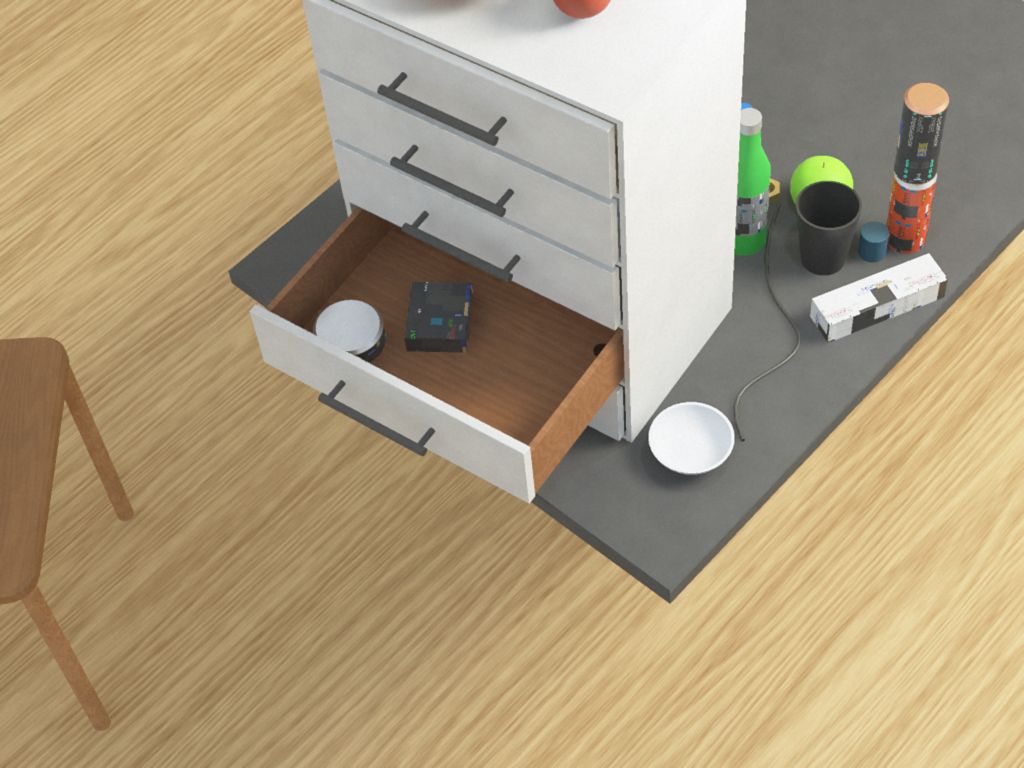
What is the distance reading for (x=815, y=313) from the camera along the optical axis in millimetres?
2395

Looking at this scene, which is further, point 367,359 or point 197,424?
point 197,424

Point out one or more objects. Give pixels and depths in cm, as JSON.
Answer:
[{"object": "cylinder", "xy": [873, 241], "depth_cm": 243.0}, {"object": "box", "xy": [439, 317], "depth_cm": 226.7}]

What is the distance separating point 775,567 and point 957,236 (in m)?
0.735

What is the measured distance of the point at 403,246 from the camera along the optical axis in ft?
7.781

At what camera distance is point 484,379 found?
2243mm

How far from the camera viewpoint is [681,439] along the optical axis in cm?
231.7

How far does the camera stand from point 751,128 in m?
2.309

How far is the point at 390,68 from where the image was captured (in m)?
2.011

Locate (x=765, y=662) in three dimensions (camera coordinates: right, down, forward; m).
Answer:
(0.391, 0.430, 2.909)

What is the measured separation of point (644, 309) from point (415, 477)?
1072 millimetres

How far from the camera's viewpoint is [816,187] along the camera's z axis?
2.413 m

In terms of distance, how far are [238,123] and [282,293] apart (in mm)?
1493

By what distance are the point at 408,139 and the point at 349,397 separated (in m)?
0.320

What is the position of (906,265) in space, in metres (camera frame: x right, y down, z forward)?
(0.504, -0.151, 2.408)

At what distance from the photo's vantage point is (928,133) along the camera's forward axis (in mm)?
2278

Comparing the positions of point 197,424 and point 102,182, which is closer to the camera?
point 197,424

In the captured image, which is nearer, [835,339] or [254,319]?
[254,319]
